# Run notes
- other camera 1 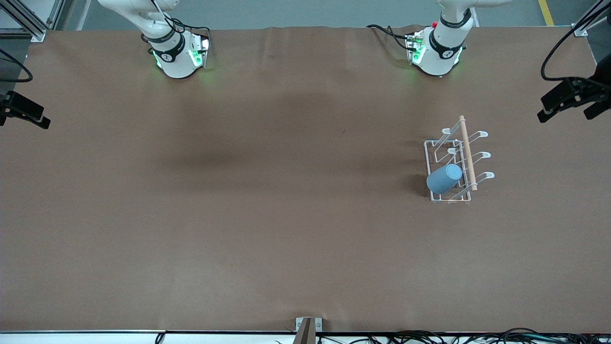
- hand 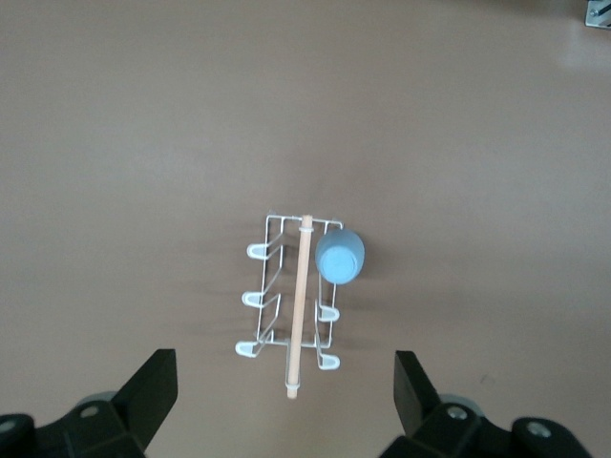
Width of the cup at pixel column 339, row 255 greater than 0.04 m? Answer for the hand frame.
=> yes
